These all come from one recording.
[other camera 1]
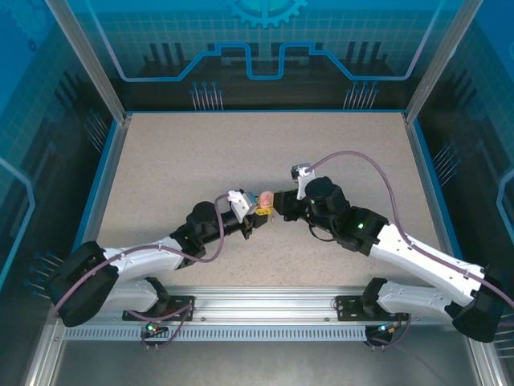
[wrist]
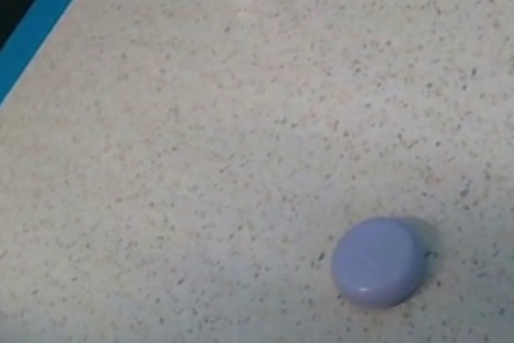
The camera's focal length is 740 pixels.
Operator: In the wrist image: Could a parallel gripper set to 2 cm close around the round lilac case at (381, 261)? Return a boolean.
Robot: false
